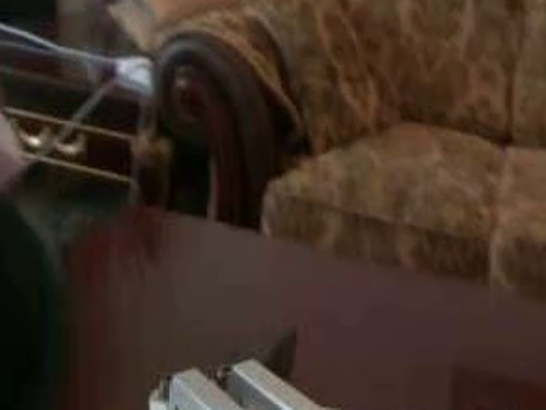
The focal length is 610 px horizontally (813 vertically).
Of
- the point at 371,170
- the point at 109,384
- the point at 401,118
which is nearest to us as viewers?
the point at 109,384

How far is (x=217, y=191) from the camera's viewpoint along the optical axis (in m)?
1.560

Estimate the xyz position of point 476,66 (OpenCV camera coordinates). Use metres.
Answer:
(0.617, -0.319, 1.767)

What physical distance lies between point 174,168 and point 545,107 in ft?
3.510

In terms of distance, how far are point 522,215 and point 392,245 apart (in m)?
0.299

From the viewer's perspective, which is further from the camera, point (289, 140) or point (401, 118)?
point (401, 118)

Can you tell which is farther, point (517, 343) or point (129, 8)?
point (129, 8)

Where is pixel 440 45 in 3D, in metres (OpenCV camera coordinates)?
(0.513, -0.370, 1.799)

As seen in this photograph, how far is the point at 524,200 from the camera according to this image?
53.14 inches

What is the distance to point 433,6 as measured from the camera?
70.95 inches

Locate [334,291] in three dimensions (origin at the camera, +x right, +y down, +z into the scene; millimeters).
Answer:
(95, 98, 932)

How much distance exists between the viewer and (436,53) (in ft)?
5.921

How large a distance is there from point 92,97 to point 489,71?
1.135m

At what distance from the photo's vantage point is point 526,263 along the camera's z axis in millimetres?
1234

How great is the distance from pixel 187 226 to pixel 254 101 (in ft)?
1.524

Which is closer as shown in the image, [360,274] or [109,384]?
[109,384]

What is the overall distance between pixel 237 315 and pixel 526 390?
39.0 cm

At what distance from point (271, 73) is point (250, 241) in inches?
21.73

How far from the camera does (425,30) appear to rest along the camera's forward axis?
181.3cm

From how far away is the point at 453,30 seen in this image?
5.852ft

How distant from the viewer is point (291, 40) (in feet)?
5.148

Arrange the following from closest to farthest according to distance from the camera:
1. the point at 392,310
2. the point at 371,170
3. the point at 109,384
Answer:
the point at 109,384 → the point at 392,310 → the point at 371,170

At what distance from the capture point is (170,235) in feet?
3.486
